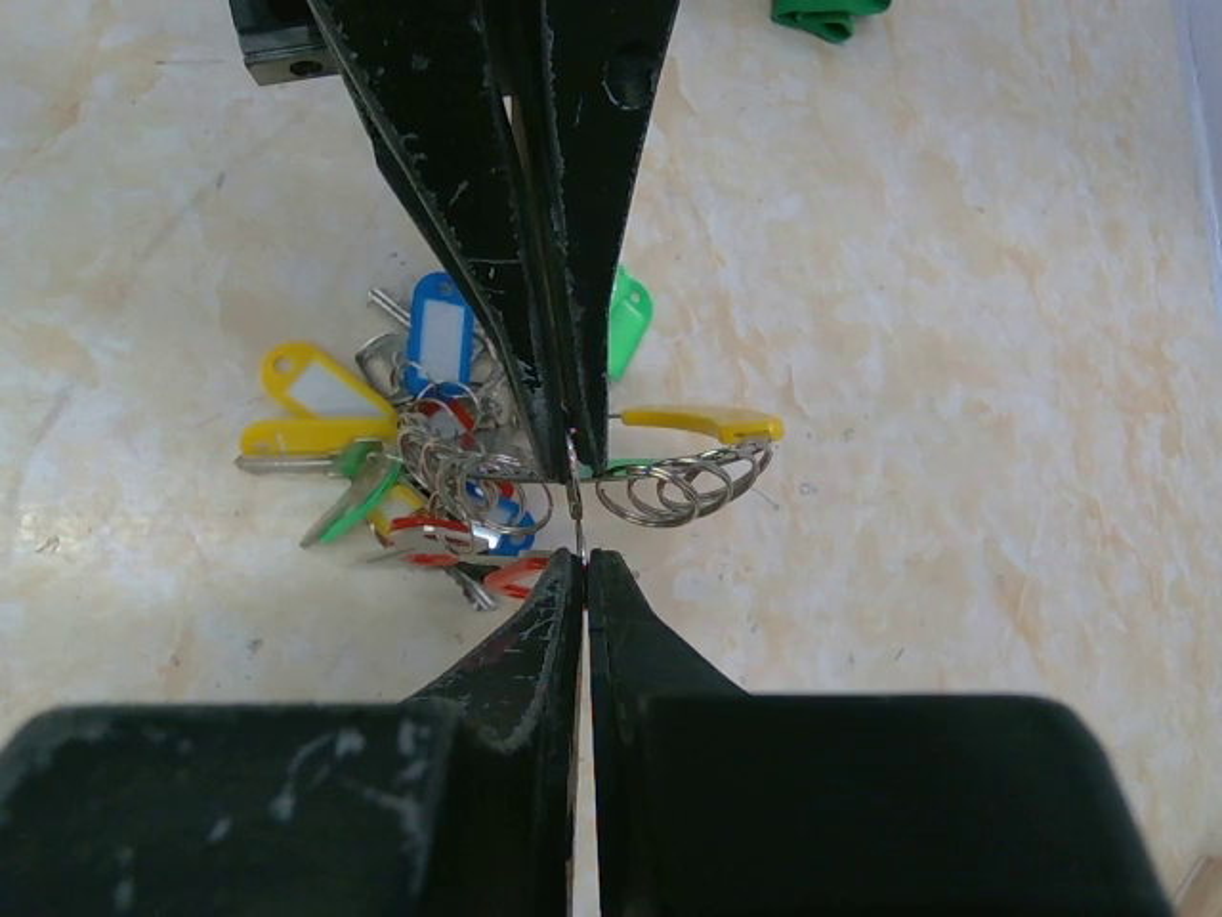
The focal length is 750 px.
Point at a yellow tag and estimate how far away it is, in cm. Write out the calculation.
Position in the image: (298, 373)
Edges: (308, 415), (342, 370)
Apparent size = √((342 - 308)² + (415 - 370)²) = 56 px
Physical size ≈ 1.9 cm
Distance = focal length × physical size / apparent size = 750 × 1.9 / 56 = 25.4 cm
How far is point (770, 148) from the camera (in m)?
0.357
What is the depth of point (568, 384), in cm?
13.6
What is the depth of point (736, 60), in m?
0.355
